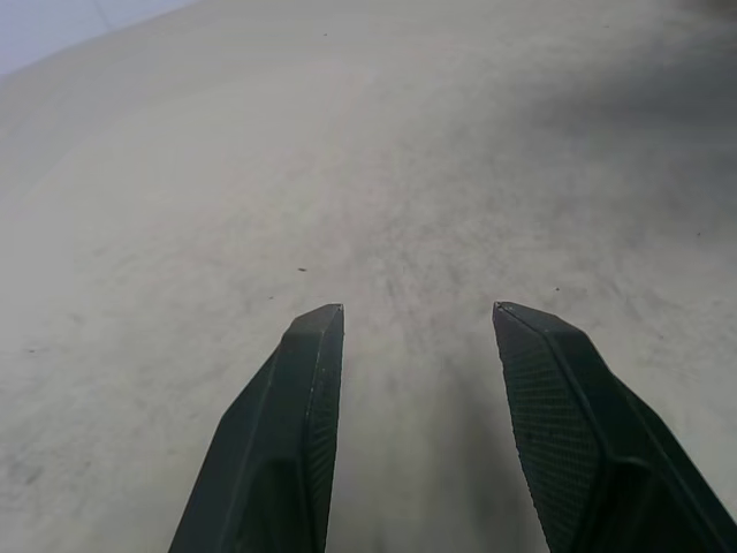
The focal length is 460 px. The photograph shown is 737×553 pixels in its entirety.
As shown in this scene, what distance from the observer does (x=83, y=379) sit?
0.13 metres

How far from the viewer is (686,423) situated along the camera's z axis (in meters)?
0.09

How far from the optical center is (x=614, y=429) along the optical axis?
6.1cm

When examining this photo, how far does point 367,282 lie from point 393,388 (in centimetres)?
3.9

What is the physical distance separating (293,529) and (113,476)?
0.07 meters

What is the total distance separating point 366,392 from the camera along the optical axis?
0.369 ft

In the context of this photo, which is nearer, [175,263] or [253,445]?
[253,445]

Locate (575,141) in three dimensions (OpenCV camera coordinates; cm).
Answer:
(7.6, -5.1, 16.7)

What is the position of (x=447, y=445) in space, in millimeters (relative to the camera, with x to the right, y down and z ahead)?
(17, 35, 96)

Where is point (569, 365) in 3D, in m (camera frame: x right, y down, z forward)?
(0.031, 0.014, 0.070)

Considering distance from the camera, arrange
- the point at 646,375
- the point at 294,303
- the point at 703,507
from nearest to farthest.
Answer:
1. the point at 703,507
2. the point at 646,375
3. the point at 294,303

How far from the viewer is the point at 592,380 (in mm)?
68

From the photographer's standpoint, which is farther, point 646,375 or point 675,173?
point 675,173

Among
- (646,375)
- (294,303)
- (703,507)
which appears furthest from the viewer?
(294,303)

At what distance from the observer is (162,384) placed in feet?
0.41

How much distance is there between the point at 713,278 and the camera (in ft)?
0.39

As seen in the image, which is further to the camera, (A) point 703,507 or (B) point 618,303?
(B) point 618,303

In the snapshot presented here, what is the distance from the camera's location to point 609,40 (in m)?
0.21

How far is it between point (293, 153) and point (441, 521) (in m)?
0.16

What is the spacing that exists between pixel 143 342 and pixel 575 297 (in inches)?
4.96

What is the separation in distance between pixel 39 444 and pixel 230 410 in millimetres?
86

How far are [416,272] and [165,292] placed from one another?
8.4 cm

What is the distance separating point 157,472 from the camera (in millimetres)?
107
